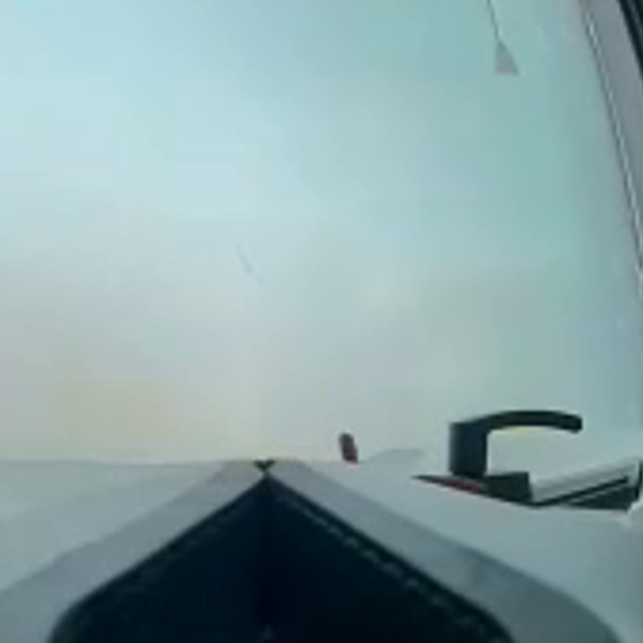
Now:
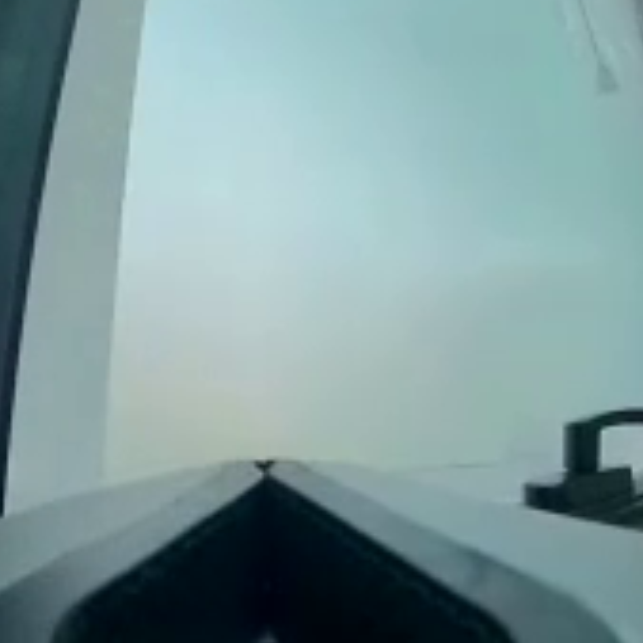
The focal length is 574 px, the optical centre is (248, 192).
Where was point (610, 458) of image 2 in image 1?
[501, 462]
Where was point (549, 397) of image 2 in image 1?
[445, 396]
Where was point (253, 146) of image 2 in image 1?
[101, 127]
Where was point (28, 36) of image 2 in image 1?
out of view
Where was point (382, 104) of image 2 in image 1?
[255, 88]
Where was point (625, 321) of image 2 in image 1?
[543, 319]
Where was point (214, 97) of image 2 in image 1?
[65, 78]
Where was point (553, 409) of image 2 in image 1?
[441, 408]
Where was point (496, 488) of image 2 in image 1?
hidden
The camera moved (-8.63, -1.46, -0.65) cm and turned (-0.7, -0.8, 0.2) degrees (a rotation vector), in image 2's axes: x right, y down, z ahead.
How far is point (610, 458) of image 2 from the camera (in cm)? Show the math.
Same point in image 1: (501, 462)
Lens distortion: too large to triangulate
Estimated depth ≈ 42.3 cm
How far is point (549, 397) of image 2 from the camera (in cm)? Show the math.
Same point in image 1: (445, 396)
Lens distortion: too large to triangulate
Estimated depth ≈ 40.7 cm
